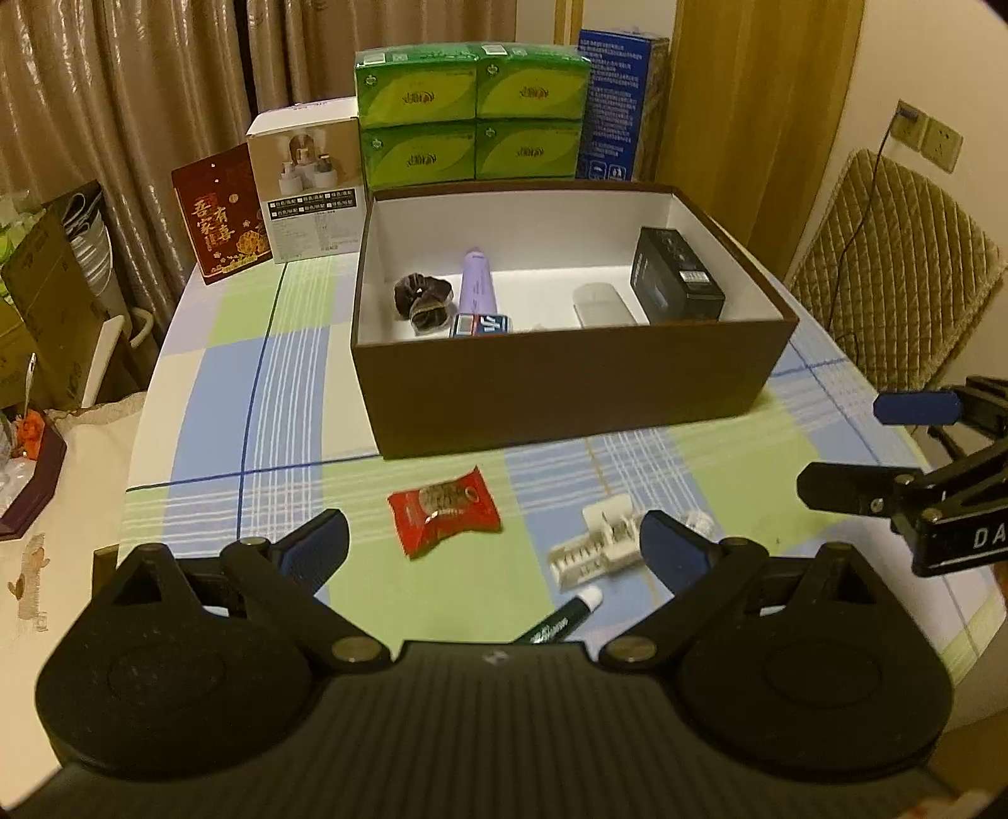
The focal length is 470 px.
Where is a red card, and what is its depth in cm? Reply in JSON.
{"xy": [217, 213], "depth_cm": 45.5}
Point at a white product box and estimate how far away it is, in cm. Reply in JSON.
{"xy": [305, 183], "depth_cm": 47.2}
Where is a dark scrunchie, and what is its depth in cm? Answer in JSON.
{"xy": [420, 301], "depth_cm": 43.4}
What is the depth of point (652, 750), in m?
0.040
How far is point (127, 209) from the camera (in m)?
1.035
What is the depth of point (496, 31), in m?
1.113
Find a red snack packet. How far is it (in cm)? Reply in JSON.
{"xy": [444, 512], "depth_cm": 30.7}
